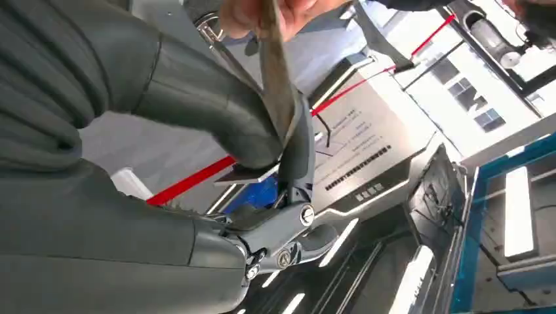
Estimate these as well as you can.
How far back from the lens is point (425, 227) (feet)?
about 8.5 feet
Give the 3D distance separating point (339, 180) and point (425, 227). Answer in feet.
about 11.9 feet
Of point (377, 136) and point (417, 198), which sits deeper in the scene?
point (377, 136)
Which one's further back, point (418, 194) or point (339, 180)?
point (339, 180)
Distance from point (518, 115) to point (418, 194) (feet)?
about 10.9 feet
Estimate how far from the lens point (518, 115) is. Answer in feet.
about 14.8 feet
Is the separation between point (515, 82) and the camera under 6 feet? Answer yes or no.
no
